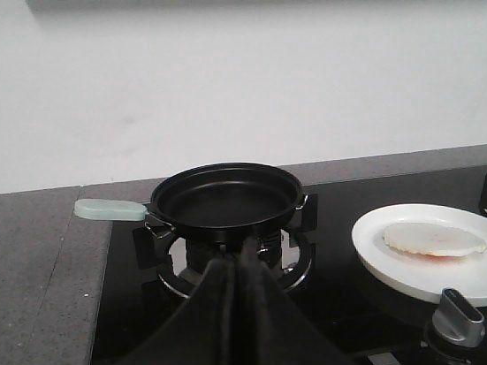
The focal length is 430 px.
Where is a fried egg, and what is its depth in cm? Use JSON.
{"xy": [413, 238], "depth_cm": 49.2}
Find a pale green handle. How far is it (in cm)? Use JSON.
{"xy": [102, 209], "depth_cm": 38.7}
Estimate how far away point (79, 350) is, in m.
0.391
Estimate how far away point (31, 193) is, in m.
0.693
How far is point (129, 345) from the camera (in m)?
0.391
